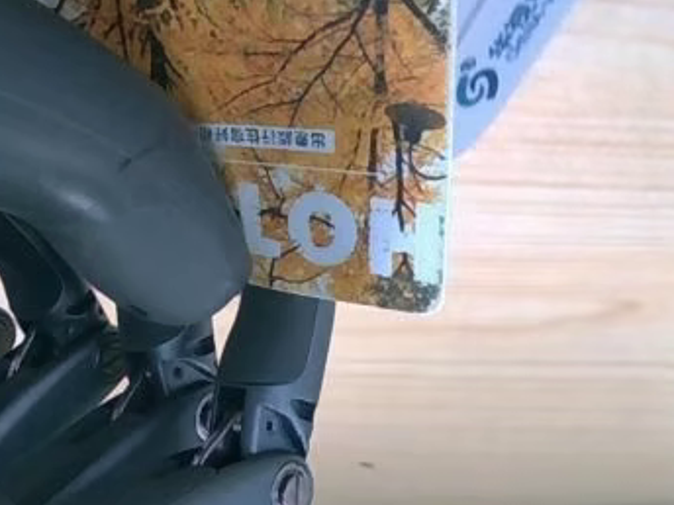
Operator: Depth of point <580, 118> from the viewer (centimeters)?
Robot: 21.9
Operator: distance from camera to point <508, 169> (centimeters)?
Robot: 23.1
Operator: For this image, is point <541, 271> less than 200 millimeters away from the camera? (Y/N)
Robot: N
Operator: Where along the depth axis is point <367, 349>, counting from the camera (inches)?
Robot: 11.4
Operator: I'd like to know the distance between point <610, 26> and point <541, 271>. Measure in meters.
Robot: 0.085
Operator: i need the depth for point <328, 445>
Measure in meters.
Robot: 0.338
